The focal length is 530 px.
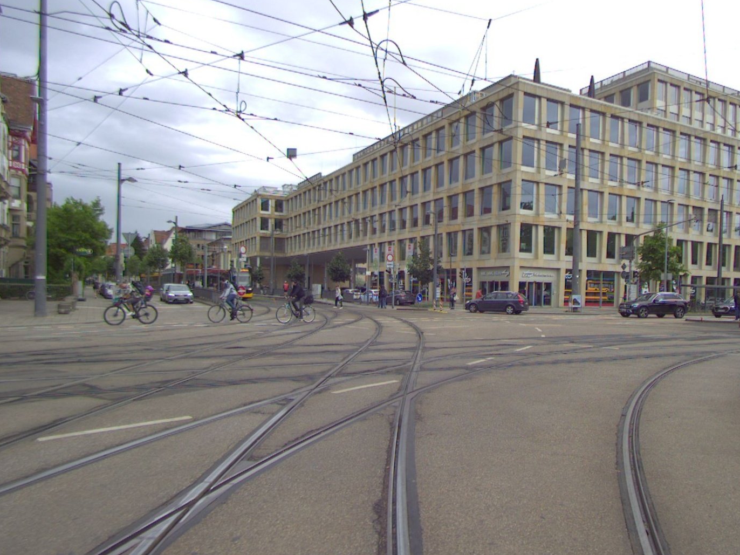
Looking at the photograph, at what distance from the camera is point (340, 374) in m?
9.11

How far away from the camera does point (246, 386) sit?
8.01 m

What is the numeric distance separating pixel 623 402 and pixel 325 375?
4.62 metres

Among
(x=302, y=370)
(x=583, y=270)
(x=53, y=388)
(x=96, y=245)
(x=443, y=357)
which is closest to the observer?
(x=53, y=388)

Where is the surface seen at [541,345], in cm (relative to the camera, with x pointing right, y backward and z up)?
(461, -1395, -176)

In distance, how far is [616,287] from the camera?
52265 millimetres

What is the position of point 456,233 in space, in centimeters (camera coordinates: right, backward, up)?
(889, -5427, 436)

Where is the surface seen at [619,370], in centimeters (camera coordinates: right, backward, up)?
(479, -987, -171)

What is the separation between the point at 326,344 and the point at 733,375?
8.71 m

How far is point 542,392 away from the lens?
7517mm

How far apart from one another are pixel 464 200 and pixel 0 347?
46599 mm

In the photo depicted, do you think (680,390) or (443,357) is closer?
(680,390)

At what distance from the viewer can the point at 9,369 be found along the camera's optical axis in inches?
364

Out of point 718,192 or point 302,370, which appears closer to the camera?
point 302,370

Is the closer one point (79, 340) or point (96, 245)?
point (79, 340)

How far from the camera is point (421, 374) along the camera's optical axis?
921cm

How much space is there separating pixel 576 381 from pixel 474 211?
44.1 m

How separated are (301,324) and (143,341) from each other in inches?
261

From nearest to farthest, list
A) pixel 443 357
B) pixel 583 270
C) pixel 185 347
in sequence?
pixel 443 357 < pixel 185 347 < pixel 583 270

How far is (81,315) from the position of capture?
75.7 ft

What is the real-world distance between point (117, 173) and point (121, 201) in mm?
1692

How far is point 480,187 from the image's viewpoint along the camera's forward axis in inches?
2034

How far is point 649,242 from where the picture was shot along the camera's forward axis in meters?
45.1
